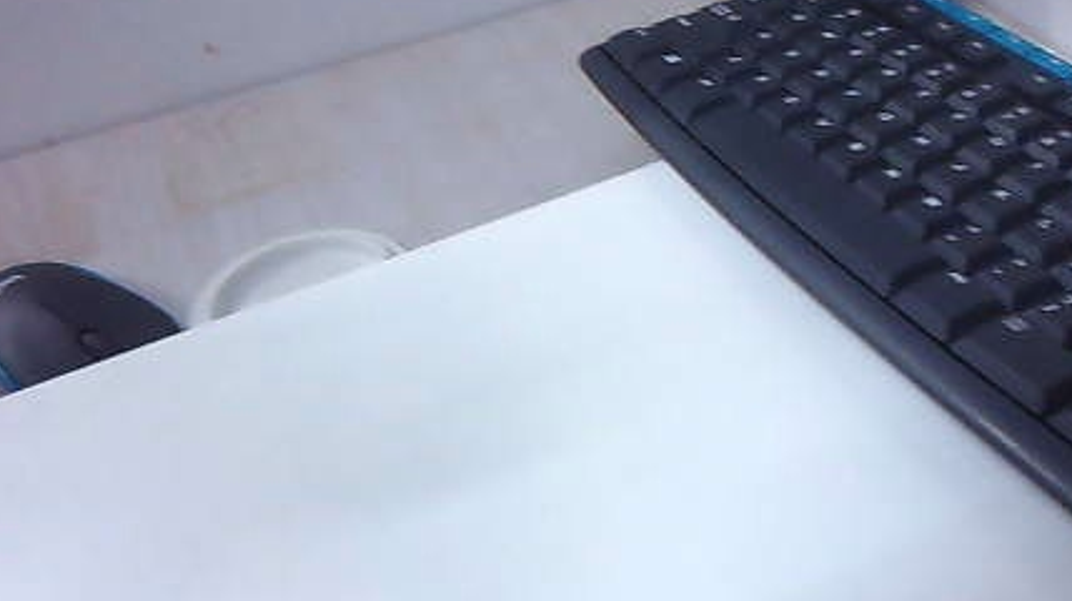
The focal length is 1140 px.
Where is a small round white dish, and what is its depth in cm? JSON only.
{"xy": [301, 259], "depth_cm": 48.0}
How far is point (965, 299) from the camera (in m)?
0.314
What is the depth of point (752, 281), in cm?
36.7
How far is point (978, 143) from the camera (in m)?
0.374
